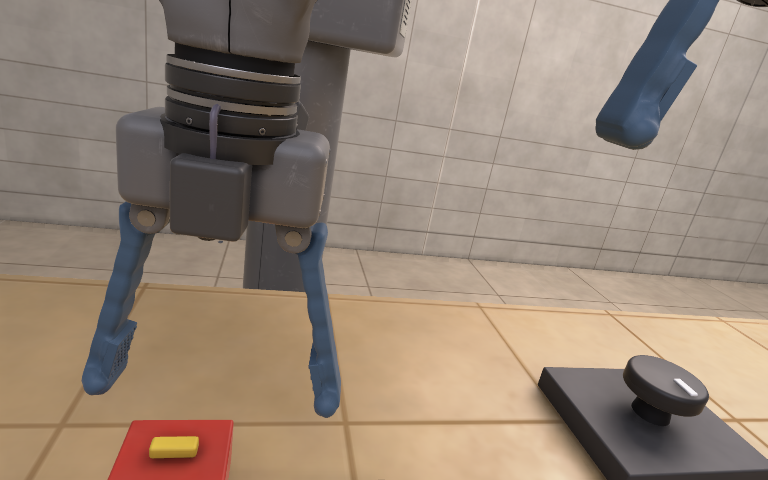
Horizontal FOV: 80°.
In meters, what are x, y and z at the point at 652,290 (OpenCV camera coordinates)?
(1.678, 0.316, 2.850)

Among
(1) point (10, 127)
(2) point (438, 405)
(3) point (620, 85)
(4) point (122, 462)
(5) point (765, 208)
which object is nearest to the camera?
(3) point (620, 85)

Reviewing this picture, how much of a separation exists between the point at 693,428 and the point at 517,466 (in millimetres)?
191

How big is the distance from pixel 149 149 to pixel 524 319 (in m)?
0.549

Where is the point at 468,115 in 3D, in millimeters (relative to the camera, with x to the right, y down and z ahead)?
(455, -670, 2456)

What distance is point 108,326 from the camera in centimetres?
26.3

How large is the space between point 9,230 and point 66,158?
0.422 metres

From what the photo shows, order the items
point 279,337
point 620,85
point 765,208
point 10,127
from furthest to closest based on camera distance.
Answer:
point 765,208, point 10,127, point 279,337, point 620,85

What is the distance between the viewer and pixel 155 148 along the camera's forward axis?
0.215 metres

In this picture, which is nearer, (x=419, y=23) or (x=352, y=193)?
(x=419, y=23)

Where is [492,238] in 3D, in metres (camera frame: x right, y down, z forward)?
(0.661, -0.009, 2.780)

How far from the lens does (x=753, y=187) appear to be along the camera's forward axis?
3003mm

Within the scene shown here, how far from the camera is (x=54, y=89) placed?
2052 mm

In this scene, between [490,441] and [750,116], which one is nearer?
[490,441]

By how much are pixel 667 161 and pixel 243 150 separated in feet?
10.468

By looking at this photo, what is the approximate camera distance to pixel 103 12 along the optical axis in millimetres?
1976

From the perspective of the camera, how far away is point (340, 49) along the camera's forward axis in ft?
2.392

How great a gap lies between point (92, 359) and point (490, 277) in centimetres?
246.0

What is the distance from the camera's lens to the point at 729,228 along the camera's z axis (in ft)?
10.169

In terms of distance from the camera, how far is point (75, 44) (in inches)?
78.79

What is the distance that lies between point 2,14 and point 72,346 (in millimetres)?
2233

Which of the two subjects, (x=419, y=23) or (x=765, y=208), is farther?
(x=765, y=208)

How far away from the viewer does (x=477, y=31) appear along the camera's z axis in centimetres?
229.7
